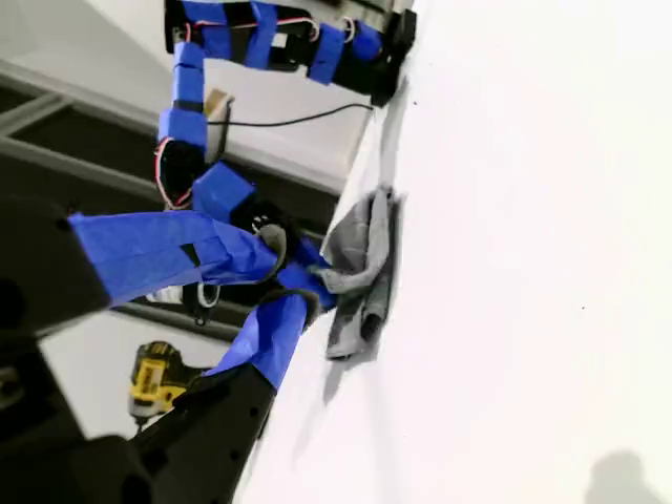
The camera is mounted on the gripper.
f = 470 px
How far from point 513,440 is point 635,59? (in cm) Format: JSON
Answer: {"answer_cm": 16.6}
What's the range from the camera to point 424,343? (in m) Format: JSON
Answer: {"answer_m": 0.303}
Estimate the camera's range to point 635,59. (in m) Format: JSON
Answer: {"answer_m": 0.199}
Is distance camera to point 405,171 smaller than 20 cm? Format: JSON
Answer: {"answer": false}
